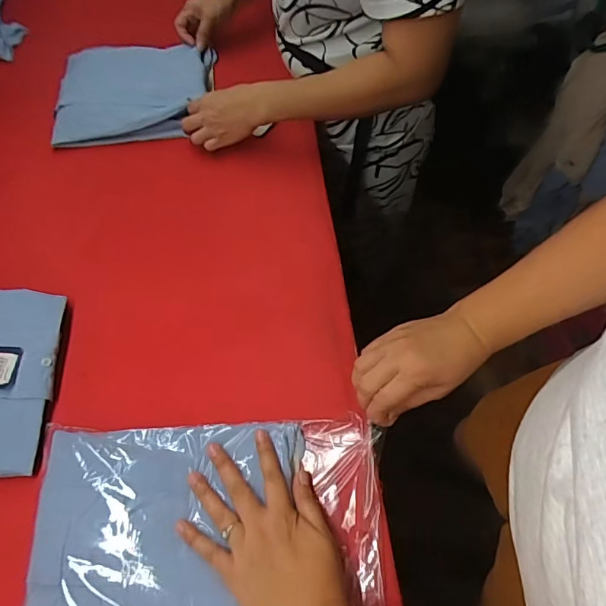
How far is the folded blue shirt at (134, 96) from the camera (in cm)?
73.2
